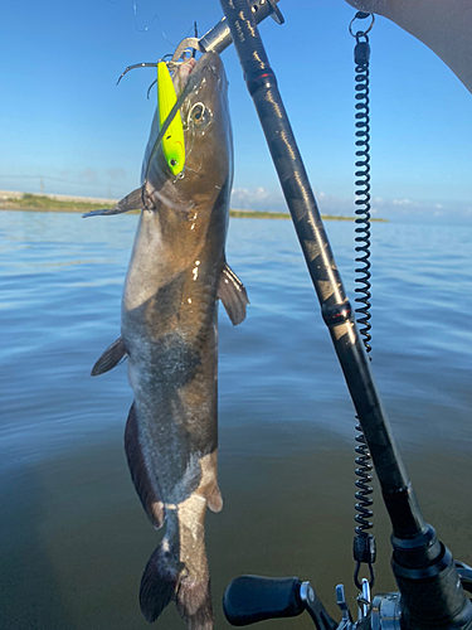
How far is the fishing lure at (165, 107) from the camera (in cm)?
33.1
